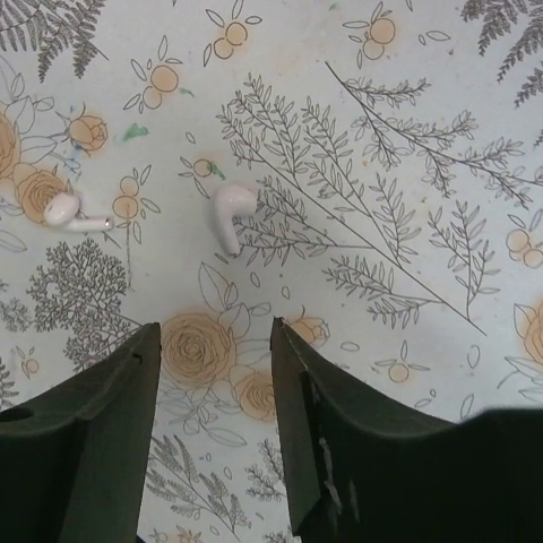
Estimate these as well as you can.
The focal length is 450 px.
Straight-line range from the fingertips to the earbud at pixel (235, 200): 7 centimeters.
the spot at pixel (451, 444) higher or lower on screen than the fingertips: Lower.
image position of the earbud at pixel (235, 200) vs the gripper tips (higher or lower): Higher.
